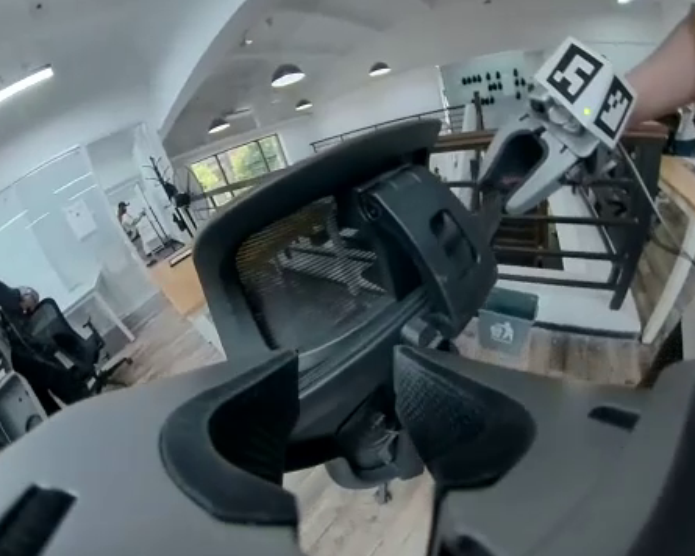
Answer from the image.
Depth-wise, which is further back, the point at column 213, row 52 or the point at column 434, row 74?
the point at column 434, row 74

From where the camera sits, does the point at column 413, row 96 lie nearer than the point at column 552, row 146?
no

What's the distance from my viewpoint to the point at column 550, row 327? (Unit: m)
approx. 1.04 m

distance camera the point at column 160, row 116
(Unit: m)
approx. 2.31 m

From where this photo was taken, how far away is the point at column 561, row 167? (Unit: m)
approx. 0.17 m

